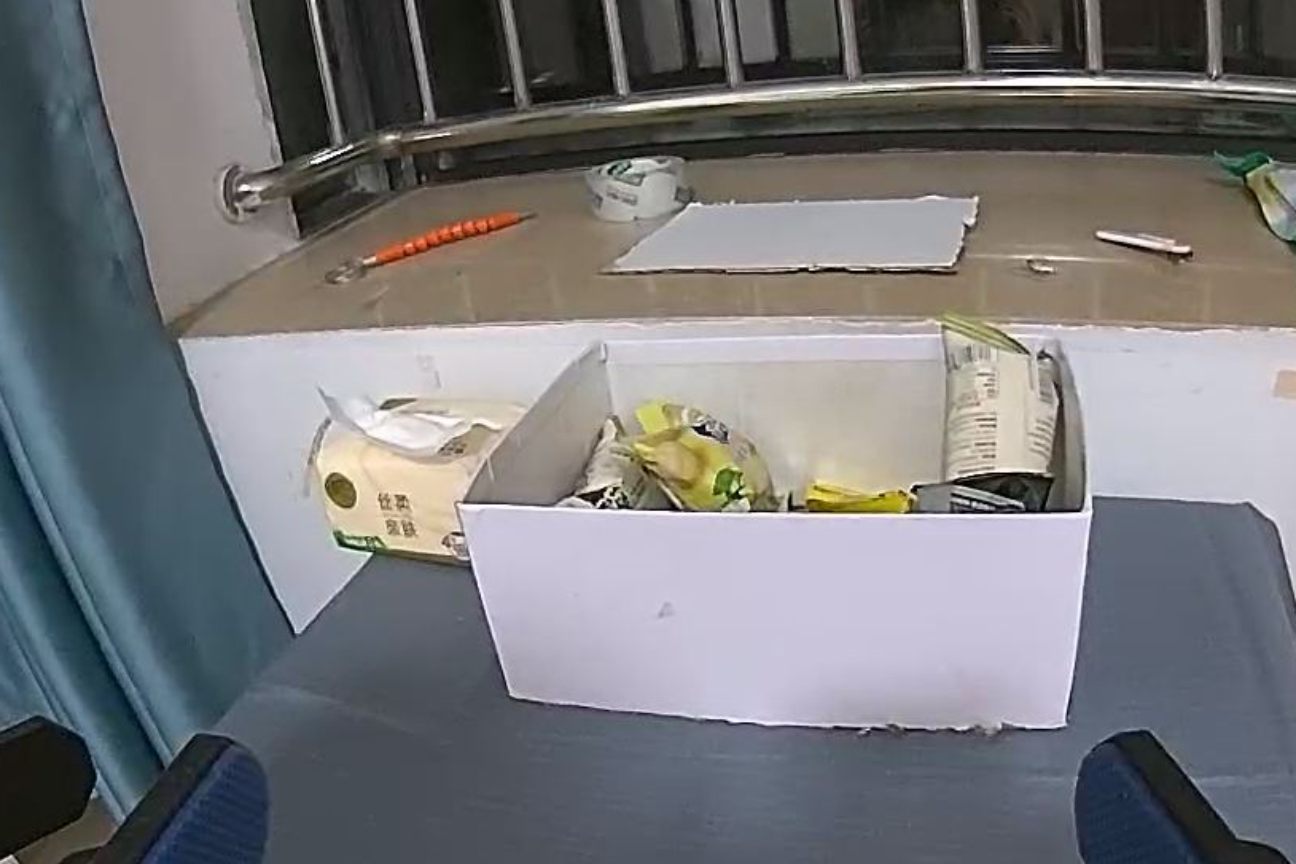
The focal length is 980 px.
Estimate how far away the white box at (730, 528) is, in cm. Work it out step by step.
True span ≈ 27.3 cm
Edge pixels: (465, 528), (1088, 528)
Apparent span = 1088 − 465 = 623 px
Depth = focal length × true span ÷ apparent span = 980 × 27.3 ÷ 623 = 42.9 cm
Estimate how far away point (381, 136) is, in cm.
110.2
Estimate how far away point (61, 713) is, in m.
0.812
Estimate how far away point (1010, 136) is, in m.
1.026
